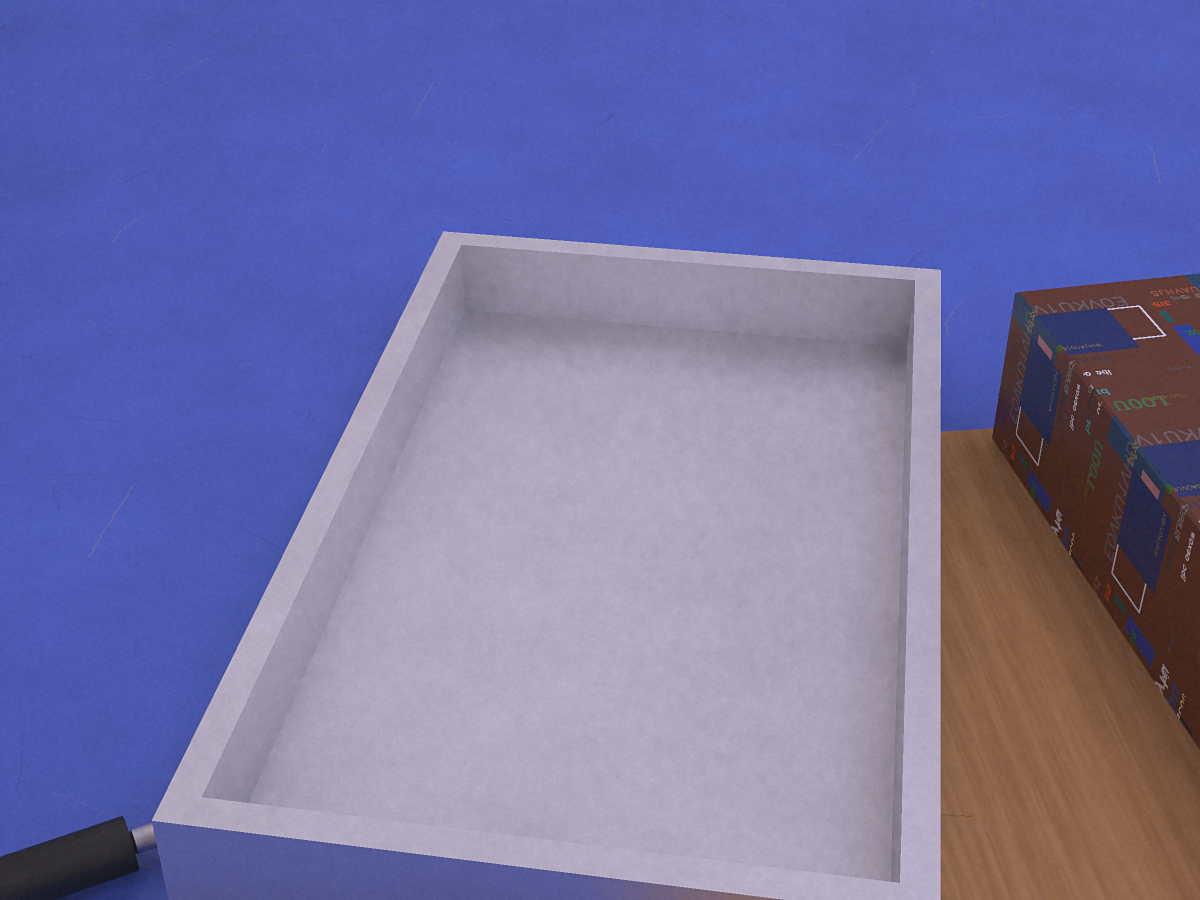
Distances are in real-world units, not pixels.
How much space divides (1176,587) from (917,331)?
0.422ft

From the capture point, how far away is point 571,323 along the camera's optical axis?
1.840 ft

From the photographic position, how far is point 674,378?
53.4cm

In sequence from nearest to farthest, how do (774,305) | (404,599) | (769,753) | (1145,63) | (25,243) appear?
(769,753) < (404,599) < (774,305) < (25,243) < (1145,63)

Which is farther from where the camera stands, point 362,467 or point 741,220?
point 741,220

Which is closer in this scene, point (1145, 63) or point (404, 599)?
point (404, 599)

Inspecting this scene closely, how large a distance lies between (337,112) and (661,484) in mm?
287

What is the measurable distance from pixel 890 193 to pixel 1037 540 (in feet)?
0.687

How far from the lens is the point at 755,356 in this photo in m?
0.544

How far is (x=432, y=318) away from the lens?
0.524m

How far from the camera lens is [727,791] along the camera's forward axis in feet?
1.291

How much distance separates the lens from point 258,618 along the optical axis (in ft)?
1.330

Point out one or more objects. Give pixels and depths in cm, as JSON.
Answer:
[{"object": "plug", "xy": [74, 861], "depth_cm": 36.8}]

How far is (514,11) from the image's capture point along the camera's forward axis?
2.603ft

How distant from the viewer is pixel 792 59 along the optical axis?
29.45 inches

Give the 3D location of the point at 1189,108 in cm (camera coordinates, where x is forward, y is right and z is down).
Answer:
(70.7, 24.0, -13.9)

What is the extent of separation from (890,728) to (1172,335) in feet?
0.455

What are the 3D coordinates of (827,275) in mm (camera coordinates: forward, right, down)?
(539, 71, -54)
